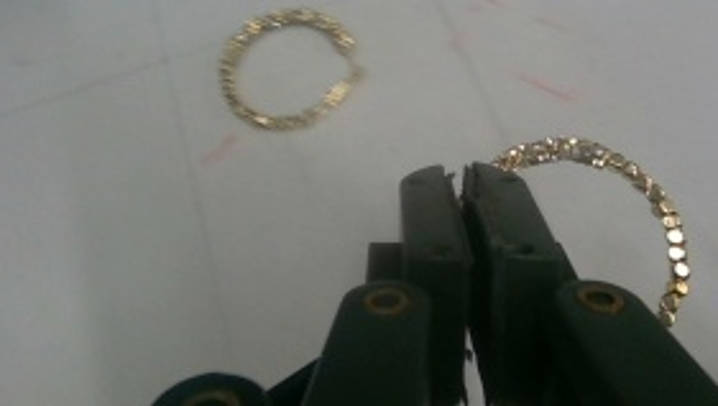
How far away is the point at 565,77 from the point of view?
6.56 inches

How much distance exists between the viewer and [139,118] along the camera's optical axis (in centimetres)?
18.4

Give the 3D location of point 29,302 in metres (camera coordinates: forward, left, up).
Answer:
(0.168, 0.094, -0.028)

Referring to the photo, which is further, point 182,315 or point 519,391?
point 182,315

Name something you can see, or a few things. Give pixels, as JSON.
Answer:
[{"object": "gold bracelet", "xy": [647, 213]}]

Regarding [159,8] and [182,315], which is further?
[159,8]

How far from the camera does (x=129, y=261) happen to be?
0.551ft

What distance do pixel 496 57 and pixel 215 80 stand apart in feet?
0.300

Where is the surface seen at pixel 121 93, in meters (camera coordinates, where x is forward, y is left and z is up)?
(0.188, 0.077, 0.036)

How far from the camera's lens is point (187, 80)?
186mm

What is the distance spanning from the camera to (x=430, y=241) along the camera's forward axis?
0.082 metres

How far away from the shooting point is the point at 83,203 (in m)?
0.177

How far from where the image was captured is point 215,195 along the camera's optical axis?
17.1 cm

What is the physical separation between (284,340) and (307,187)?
0.044 m

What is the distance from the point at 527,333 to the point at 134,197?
0.449ft

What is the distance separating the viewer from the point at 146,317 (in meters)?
0.161

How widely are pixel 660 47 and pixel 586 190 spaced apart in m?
0.056

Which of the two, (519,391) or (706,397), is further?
(519,391)
